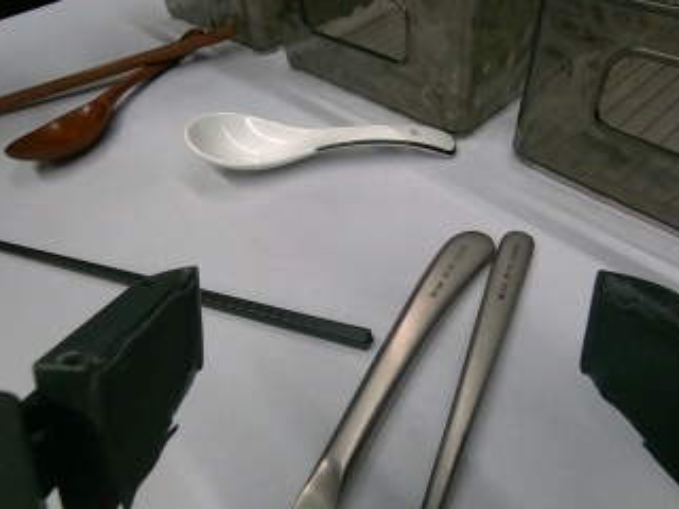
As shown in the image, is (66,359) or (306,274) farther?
(306,274)

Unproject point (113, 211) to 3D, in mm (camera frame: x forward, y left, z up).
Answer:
(234, 114, 22)

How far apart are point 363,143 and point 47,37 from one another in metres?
0.369

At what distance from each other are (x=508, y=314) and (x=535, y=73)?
0.328ft

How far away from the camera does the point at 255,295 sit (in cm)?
18.5

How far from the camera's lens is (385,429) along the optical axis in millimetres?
142

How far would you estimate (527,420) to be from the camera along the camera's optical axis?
0.450ft

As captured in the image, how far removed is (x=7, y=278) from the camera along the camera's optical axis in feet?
0.696

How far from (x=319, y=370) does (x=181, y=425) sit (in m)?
0.048

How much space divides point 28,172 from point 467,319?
26.1 centimetres

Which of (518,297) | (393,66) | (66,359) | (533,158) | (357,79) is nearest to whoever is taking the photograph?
(66,359)

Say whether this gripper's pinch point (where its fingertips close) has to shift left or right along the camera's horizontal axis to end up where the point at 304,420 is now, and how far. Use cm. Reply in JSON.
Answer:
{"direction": "left", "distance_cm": 2.1}

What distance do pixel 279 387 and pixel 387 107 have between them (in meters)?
0.170

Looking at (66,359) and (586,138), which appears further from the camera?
(586,138)

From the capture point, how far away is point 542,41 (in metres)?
0.175

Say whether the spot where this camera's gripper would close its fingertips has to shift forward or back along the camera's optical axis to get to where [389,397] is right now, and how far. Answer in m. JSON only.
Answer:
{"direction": "forward", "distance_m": 0.033}

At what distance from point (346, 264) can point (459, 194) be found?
0.205 feet

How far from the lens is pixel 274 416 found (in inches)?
5.89

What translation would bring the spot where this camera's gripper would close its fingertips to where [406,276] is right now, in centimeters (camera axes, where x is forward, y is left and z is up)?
(6.8, -1.6, -0.2)

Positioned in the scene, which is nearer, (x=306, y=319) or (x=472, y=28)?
(x=306, y=319)

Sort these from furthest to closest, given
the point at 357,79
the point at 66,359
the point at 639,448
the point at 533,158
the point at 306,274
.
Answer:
1. the point at 357,79
2. the point at 533,158
3. the point at 306,274
4. the point at 639,448
5. the point at 66,359

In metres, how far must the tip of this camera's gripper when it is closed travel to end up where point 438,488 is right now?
0.062

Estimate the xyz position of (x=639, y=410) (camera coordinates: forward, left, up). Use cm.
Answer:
(7.3, -4.8, -2.5)

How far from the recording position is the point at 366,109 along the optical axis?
0.264 m

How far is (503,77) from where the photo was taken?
0.228m

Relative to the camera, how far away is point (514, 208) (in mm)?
197

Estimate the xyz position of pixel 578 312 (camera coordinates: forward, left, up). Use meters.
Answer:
(0.159, -0.083, -0.020)
